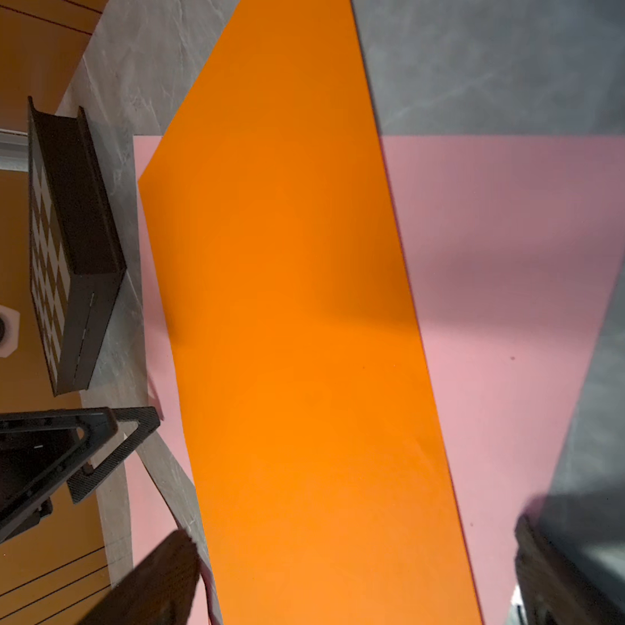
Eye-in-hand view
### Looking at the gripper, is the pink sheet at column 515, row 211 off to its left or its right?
right

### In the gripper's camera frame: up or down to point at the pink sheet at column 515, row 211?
up

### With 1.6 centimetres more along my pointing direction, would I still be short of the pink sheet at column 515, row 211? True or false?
true

